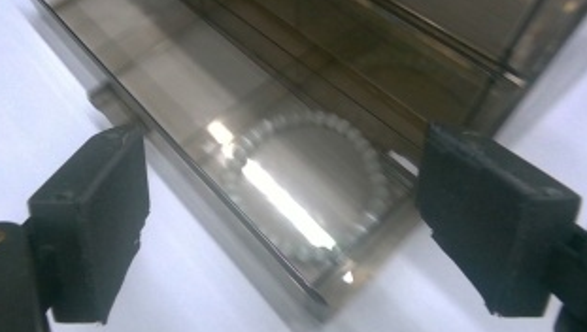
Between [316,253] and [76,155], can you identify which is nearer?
[76,155]

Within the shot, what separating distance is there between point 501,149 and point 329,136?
0.306 feet

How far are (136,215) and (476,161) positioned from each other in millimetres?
73

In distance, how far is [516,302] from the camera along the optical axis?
82mm

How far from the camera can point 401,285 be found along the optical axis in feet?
0.485

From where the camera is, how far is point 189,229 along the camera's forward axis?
0.157 metres

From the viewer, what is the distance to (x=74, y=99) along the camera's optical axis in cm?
19.1

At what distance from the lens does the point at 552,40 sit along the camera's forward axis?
9.2 cm

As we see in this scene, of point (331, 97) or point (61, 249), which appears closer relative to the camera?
point (61, 249)

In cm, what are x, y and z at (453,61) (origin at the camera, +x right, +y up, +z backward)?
(4.3, 2.8, -11.4)

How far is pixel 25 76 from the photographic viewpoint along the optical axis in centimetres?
19.8

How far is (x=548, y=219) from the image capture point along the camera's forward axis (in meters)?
0.075

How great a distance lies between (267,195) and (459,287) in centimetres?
7.5

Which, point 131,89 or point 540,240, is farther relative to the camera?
point 131,89

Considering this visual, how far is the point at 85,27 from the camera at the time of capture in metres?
0.214

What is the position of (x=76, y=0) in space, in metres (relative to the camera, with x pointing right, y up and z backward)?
(-0.128, 0.097, -0.226)

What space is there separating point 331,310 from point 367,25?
95 millimetres

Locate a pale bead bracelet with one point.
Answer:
[365,153]
